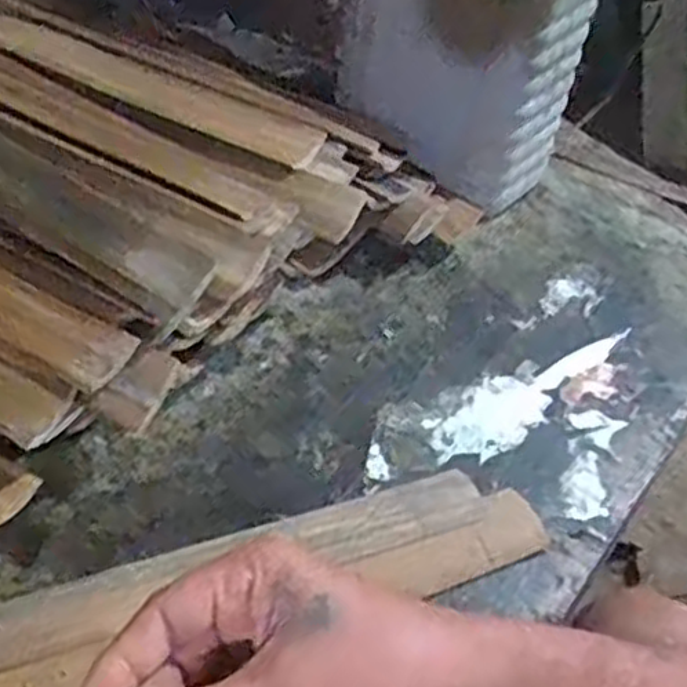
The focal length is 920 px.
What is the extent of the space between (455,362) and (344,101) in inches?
10.75

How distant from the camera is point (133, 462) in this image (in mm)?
557

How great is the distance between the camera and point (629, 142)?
1.19m

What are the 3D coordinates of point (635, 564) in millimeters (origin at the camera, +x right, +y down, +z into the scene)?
(327, 247, 1075)

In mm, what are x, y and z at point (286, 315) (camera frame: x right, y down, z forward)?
(-40, -20, 647)

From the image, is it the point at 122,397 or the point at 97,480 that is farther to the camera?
the point at 97,480

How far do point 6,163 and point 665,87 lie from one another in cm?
82.2

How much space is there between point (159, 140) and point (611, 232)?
1.212 feet

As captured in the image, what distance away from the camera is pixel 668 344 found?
66.6 centimetres

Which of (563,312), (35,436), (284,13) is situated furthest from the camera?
(284,13)

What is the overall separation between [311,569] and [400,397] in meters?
0.26

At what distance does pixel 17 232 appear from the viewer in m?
0.52

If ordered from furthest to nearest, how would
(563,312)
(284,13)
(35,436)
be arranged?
(284,13) > (563,312) > (35,436)

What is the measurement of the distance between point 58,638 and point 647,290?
46.6 cm

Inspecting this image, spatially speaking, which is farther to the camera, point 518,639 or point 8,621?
point 8,621

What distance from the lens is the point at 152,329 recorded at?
1.587 feet

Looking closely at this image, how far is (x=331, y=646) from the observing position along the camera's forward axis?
0.34 metres

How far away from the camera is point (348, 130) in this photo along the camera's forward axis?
65.2cm

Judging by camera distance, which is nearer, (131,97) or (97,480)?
(97,480)

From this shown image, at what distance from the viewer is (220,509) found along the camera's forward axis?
53.6 centimetres

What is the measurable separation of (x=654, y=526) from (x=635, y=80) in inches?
20.42

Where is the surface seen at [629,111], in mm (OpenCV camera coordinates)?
(357, -290, 1144)

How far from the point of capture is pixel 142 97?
61.3 centimetres
